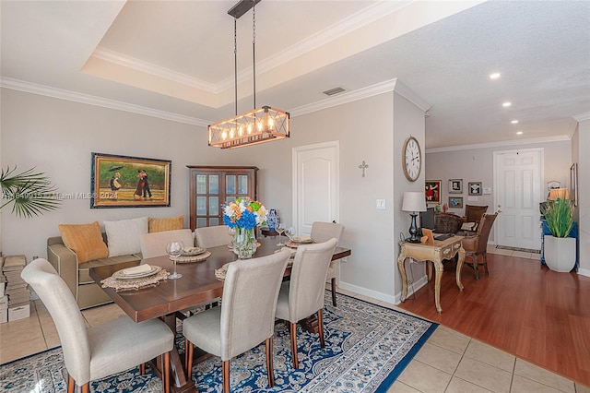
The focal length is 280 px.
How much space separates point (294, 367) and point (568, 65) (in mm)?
3951

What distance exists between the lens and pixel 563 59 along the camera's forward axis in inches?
109

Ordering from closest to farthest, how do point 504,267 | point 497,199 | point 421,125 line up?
point 421,125, point 504,267, point 497,199

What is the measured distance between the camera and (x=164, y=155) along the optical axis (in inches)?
178

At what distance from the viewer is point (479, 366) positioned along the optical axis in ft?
7.12

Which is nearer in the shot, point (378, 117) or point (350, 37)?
point (350, 37)

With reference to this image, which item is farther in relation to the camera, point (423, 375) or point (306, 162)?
point (306, 162)

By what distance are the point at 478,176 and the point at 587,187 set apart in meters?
2.59

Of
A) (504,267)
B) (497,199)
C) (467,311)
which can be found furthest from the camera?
(497,199)

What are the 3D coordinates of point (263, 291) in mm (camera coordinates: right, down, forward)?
(-199, 592, 1754)

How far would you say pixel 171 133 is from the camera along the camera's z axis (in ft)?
15.1

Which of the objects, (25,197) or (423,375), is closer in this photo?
(423,375)

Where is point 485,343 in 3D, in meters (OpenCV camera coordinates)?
(1.69, 1.31, 2.49)

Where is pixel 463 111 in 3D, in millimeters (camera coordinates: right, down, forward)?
(2662, -1349, 4430)

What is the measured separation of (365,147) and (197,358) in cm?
288

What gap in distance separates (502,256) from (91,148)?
7.65m

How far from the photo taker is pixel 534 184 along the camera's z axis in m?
6.40

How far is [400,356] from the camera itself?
229cm

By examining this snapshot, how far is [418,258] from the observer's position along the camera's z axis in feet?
10.7

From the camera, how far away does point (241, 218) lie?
2.25m

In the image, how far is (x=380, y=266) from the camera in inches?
137

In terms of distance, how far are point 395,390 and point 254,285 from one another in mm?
1226

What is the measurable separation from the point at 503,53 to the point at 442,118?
229 centimetres
